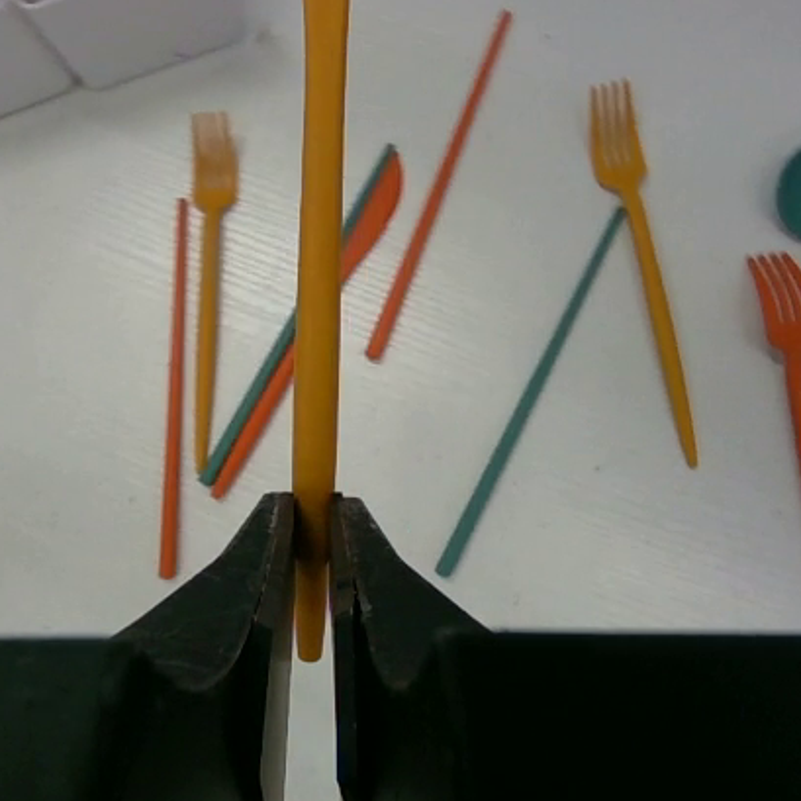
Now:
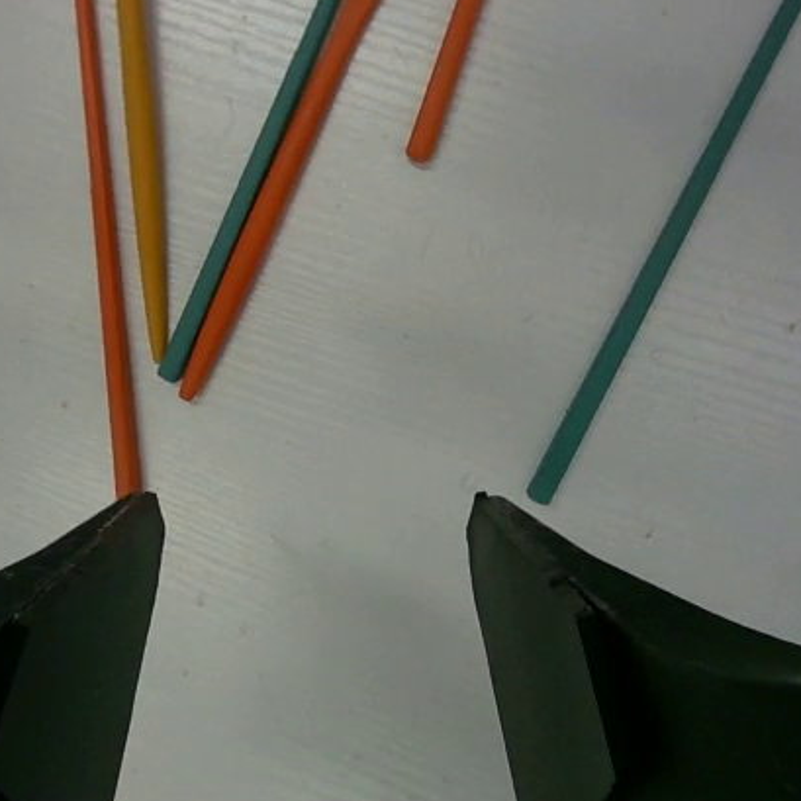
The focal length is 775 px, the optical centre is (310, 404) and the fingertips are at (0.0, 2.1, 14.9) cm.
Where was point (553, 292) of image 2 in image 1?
[452, 442]
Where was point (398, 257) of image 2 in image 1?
[358, 416]
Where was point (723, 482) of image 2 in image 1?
[562, 568]
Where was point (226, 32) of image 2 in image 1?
[263, 279]
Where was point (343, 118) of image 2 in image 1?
[329, 331]
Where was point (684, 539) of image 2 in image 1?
[539, 606]
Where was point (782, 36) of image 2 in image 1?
[580, 303]
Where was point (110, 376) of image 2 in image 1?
[166, 480]
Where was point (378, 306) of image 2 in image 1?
[344, 445]
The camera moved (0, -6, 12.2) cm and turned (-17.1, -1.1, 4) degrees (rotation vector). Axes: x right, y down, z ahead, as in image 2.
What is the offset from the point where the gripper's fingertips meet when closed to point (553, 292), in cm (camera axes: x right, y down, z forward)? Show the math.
Match in image 1: (452, 442)
Lens distortion: small
Without the rotation = (452, 442) rotated by (17.1, 1.1, -4) degrees = (467, 195)
Shift in y = 195 − 292 = -97 px
Pixels from centre = 195 − 404 = -209 px
Depth = (focal length × move down − pixels from centre × move ahead) / shift = (775 × (-6) − (-209) × 12.2) / (-97) = (-4650 − (-2549.8)) / (-97) = -2100.2 / (-97) = 21.7 cm
Right of the camera = (x − centre x) × depth / focal length = (553 − 310) × 21.7 / 775 = 6.8 cm
Down from the camera = (y − centre y) × depth / focal length = (292 − 404) × 21.7 / 775 = -3.1 cm
From the fingertips = (right, down, depth) − fingertips = (6.8, -3.1, 21.7) − (0.0, 2.1, 14.9) = (6.8, -5.2, 6.8) cm
Would the fingertips close on that exact spot? no
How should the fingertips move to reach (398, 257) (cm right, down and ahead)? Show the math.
Match in image 1: (358, 416)
Lens distortion: small
Without the rotation = (358, 416) rotated by (17.1, 1.1, -4) degrees = (368, 175)
Shift in y = 175 − 257 = -82 px
Pixels from centre = 175 − 404 = -229 px
Depth = (focal length × move down − pixels from centre × move ahead) / shift = (775 × (-6) − (-229) × 12.2) / (-82) = (-4650 − (-2793.8)) / (-82) = -1856.2 / (-82) = 22.6 cm
Right of the camera = (x − centre x) × depth / focal length = (398 − 310) × 22.6 / 775 = 2.6 cm
Down from the camera = (y − centre y) × depth / focal length = (257 − 404) × 22.6 / 775 = -4.3 cm
From the fingertips = (right, down, depth) − fingertips = (2.6, -4.3, 22.6) − (0.0, 2.1, 14.9) = (2.6, -6.4, 7.7) cm
Would the fingertips close on that exact spot? no
